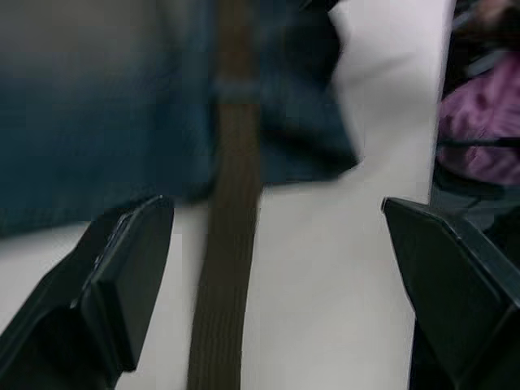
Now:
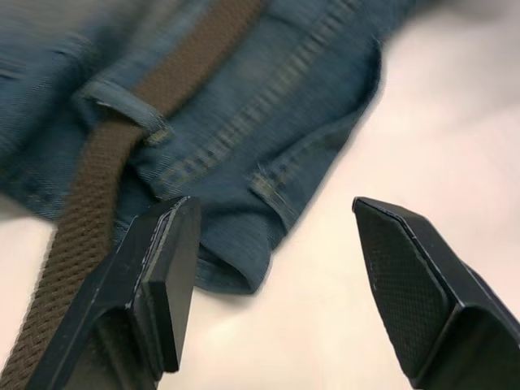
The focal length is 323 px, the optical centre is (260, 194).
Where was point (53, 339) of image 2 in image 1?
on the gripper
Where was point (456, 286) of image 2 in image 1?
on the gripper
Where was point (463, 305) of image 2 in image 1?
on the gripper
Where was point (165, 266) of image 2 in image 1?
on the gripper
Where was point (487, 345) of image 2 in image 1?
on the gripper
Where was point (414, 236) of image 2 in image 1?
on the gripper
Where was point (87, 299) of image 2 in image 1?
on the gripper
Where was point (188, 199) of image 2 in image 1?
on the gripper
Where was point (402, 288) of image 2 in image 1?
on the gripper
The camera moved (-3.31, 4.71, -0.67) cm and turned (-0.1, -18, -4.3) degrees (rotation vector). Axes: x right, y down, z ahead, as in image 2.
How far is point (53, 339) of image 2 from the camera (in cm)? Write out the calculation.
Match in image 1: it moves with the camera, so can't triangulate
Depth by eye ≈ 5.2 cm
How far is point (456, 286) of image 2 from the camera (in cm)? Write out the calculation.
Match in image 1: it moves with the camera, so can't triangulate
Depth by eye ≈ 5.7 cm
